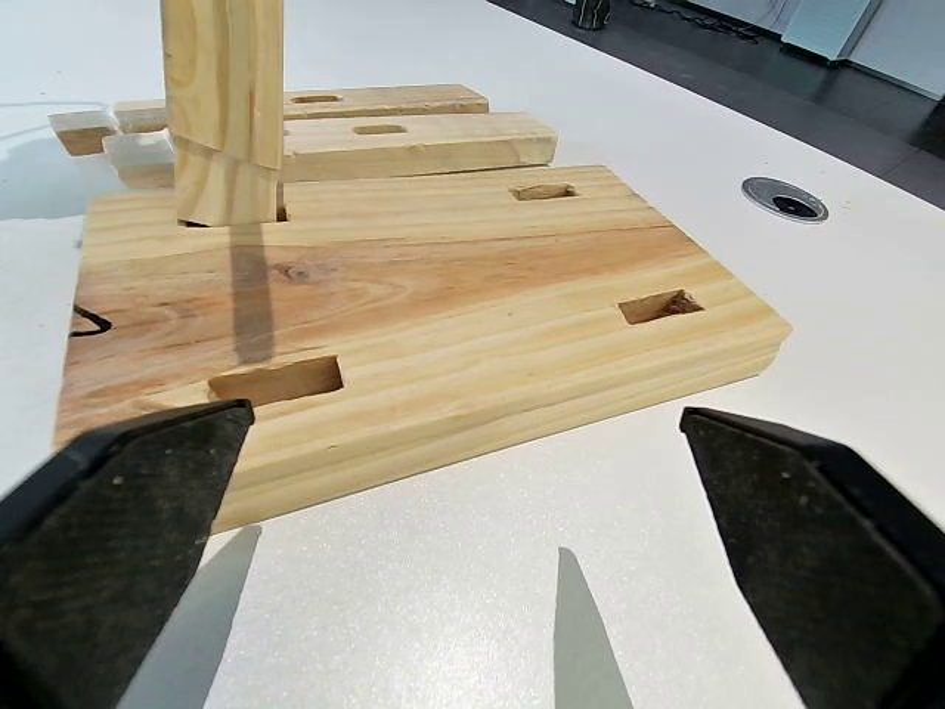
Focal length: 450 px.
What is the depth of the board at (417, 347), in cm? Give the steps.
Physical size ≈ 24.1 cm
Edges: (64, 370), (787, 324)
Apparent size = √((787 - 64)² + (370 - 324)²) = 724 px
Distance = focal length × physical size / apparent size = 450 × 24.1 / 724 = 15.0 cm
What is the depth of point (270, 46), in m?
0.15
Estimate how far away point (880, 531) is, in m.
0.05
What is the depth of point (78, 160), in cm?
22.0
